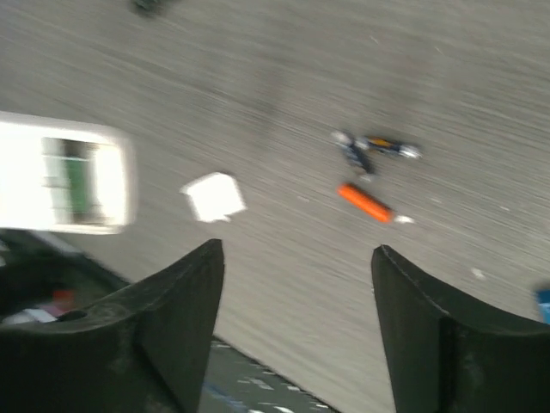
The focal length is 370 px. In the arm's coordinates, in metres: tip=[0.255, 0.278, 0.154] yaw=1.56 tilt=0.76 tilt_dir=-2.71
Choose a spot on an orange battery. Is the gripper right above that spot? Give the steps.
Orange battery: pixel (357, 197)
Where the gripper would land: (373, 193)
Offset right in the image ≈ -0.011 m
Offset up in the image ≈ -0.002 m
Image right, in the arm's axes = (cos(yaw), sin(yaw)) = (cos(1.56), sin(1.56)) = (0.011, 1.000)
Image up, in the arm's axes = (-sin(yaw), cos(yaw)) = (-1.000, 0.011)
Move = offset right × image right + offset up × image up = -0.011 × (0.011, 1.000) + (-0.002) × (-1.000, 0.011) = (0.002, -0.011) m
Goal = tip + move = (0.255, 0.278) + (0.002, -0.011) = (0.257, 0.267) m
Distance to move = √(0.002² + (-0.011)²) = 0.011 m
Lined up (within 0.02 m)? 0.011 < 0.02, so yes
